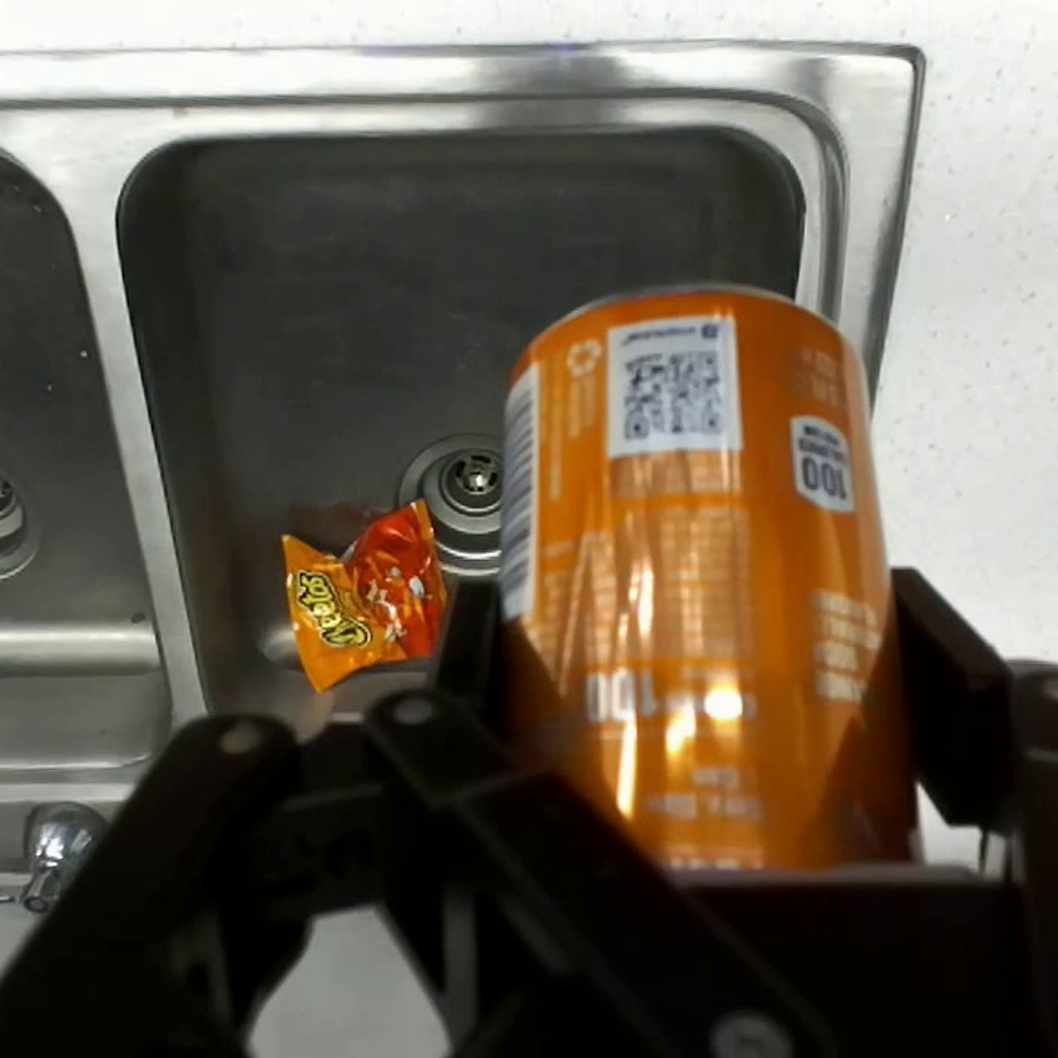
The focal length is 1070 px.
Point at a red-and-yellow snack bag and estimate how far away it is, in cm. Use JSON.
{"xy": [363, 594], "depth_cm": 77.9}
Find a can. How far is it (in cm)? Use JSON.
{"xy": [694, 588], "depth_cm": 13.4}
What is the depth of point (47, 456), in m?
0.772
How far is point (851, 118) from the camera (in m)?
0.523
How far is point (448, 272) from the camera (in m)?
0.692
